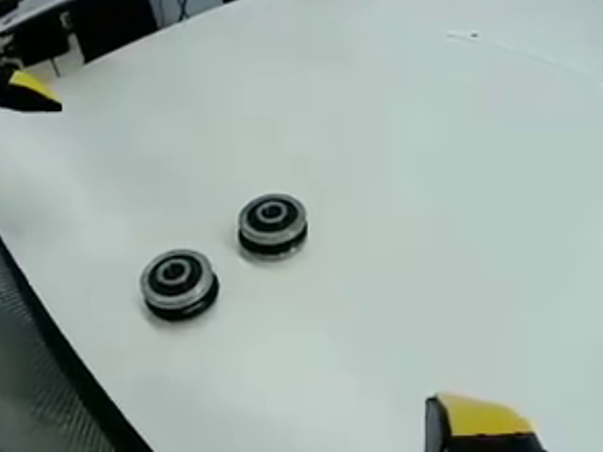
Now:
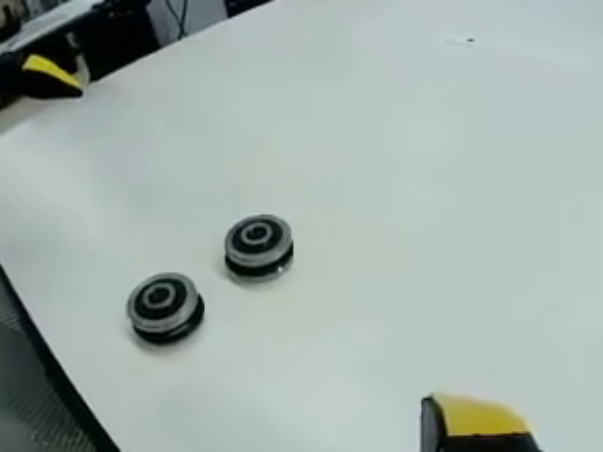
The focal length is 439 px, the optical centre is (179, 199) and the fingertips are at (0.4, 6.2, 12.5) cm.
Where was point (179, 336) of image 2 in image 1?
[193, 314]
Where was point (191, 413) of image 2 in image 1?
[206, 391]
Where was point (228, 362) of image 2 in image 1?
[240, 342]
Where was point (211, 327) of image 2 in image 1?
[225, 305]
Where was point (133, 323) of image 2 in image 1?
[146, 298]
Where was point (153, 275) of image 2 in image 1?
[167, 251]
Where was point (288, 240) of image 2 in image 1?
[302, 220]
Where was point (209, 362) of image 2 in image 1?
[222, 342]
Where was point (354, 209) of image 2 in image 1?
[363, 194]
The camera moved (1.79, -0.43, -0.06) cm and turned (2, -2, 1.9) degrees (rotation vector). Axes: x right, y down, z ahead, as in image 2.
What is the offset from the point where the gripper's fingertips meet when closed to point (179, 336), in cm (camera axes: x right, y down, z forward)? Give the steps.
Match in image 1: (193, 314)
Lens distortion: small
Corrected for the turn = (193, 314) rotated by (-2, 2, -1.9) degrees = (213, 330)
Parallax in x = 213 − 179 = 34 px
Pixels from centre = 213 − 179 = 34 px
Depth = (focal length × move right − pixels from centre × move ahead) / parallax = (439 × 1.79 − 34 × (-0.06)) / 34 = (785.81 − (-2.04)) / 34 = 787.85 / 34 = 23.2 cm
Right of the camera ≈ 0.0 cm
Down from the camera ≈ 7.5 cm
Offset = (right, down, depth) − fingertips = (0.0, 7.5, 23.2) − (0.4, 6.2, 12.5) = (-0.4, 1.3, 10.7) cm
Between the fingers? no
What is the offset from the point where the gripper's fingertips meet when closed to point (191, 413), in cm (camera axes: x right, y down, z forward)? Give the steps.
Match in image 1: (206, 391)
Lens distortion: noticeable, but triangulation still works here
Corrected for the turn = (206, 391) rotated by (-2, 2, -1.9) degrees = (229, 409)
Parallax in x = 229 − 191 = 38 px
Pixels from centre = 229 − 179 = 50 px
Depth = (focal length × move right − pixels from centre × move ahead) / parallax = (439 × 1.79 − 50 × (-0.06)) / 38 = (785.81 − (-3)) / 38 = 788.81 / 38 = 20.8 cm
Right of the camera ≈ 0.6 cm
Down from the camera ≈ 11.1 cm
Offset = (right, down, depth) − fingertips = (0.6, 11.1, 20.8) − (0.4, 6.2, 12.5) = (0.2, 4.9, 8.3) cm
Between the fingers? no
